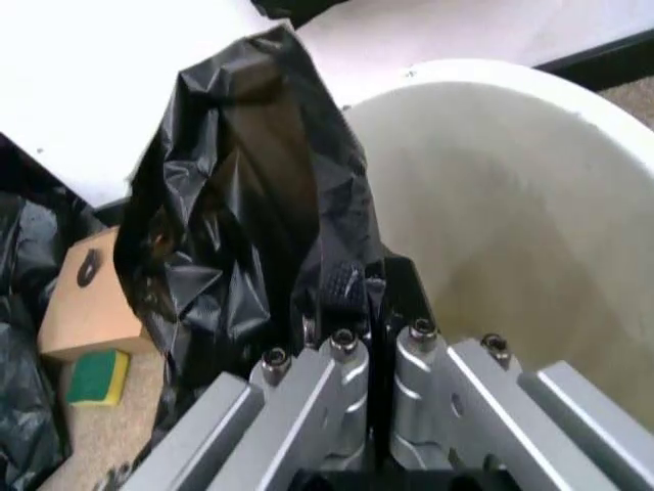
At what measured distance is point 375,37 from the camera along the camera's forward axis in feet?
1.363

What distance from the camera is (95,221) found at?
76.8cm

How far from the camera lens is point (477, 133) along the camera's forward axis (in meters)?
0.193

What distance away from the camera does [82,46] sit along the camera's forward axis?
0.466m

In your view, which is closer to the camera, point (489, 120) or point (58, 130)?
point (489, 120)

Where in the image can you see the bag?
[240, 194]

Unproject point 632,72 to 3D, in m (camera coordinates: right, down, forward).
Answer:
(0.384, -0.163, 0.405)

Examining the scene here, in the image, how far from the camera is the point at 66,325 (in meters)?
0.619

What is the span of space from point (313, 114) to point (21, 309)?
0.794 metres

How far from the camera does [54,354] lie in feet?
2.009

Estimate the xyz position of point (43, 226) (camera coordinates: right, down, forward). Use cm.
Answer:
(-59.2, -3.4, 69.5)

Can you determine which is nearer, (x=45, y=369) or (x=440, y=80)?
(x=440, y=80)

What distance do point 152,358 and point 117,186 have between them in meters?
0.297

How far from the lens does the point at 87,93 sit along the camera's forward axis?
523 millimetres

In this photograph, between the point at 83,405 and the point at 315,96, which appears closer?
the point at 315,96

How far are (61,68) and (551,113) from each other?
626mm

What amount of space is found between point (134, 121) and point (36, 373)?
0.384 m

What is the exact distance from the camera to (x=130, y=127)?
0.565 meters
